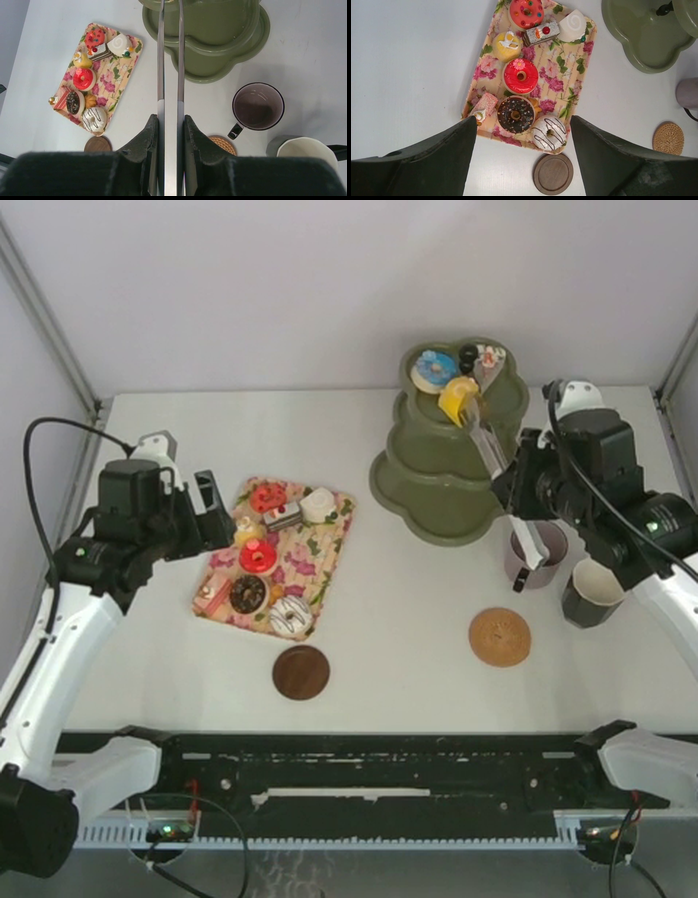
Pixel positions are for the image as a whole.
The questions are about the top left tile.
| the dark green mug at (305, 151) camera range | 32 centimetres |
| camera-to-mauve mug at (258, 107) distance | 39 centimetres |
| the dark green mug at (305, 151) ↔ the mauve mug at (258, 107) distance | 12 centimetres |
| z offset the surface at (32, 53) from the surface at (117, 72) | 11 centimetres |
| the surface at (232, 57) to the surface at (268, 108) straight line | 14 centimetres |
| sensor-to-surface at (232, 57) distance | 42 centimetres |
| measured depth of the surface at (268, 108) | 38 centimetres |
